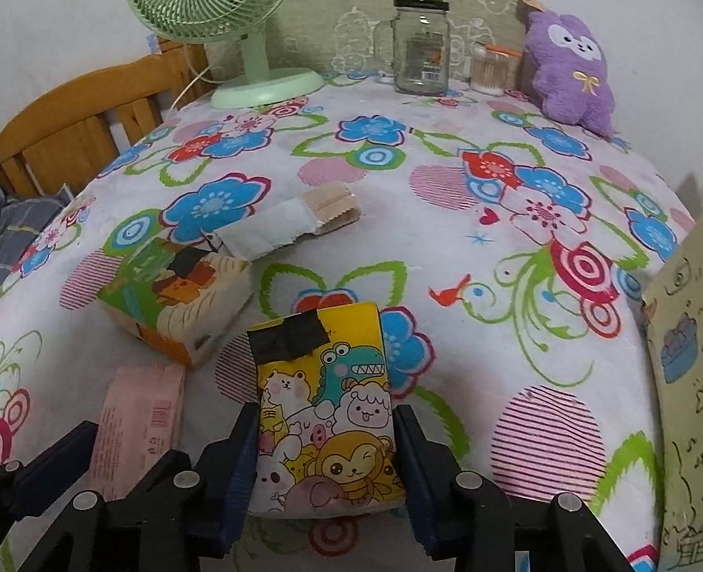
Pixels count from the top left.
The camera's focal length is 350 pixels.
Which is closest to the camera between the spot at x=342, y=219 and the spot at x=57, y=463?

the spot at x=57, y=463

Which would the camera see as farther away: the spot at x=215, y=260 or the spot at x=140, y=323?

the spot at x=215, y=260

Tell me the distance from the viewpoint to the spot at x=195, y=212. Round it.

23cm

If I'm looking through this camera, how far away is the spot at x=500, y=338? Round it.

15cm

